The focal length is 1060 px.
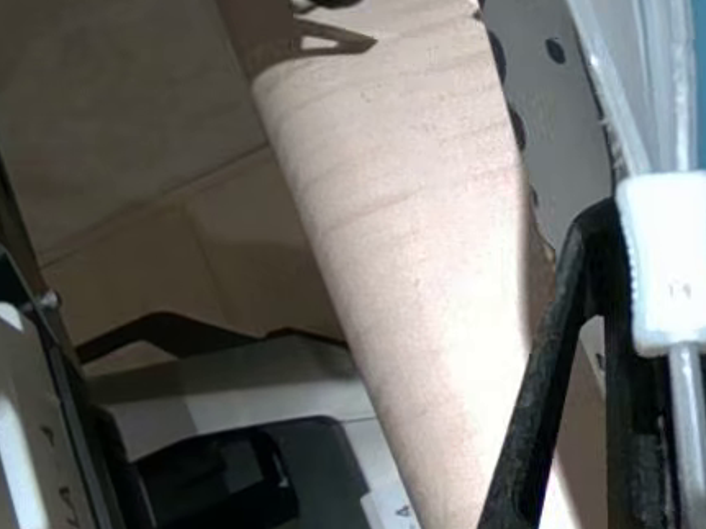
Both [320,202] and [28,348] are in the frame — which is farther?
[28,348]

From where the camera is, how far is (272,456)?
0.932 m

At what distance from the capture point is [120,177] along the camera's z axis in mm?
1394

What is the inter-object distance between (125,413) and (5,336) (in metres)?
0.483

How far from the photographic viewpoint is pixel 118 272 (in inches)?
52.86

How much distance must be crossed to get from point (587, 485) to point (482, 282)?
0.269 feet

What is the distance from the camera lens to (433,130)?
397 mm

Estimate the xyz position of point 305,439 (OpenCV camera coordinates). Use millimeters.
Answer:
(-35, 149, 922)

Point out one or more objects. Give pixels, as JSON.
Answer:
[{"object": "white slider", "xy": [674, 262]}]

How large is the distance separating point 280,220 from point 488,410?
0.966 m

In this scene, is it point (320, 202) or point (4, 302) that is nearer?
point (320, 202)

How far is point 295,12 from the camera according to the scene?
433mm

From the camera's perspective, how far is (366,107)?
40.8 cm

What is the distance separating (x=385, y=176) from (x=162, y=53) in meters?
1.113

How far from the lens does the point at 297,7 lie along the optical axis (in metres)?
0.431

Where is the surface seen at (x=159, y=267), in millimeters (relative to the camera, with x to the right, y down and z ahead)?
(-221, 4, 1327)

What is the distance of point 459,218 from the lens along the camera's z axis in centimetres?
38.0

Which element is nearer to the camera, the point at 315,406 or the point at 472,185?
the point at 472,185
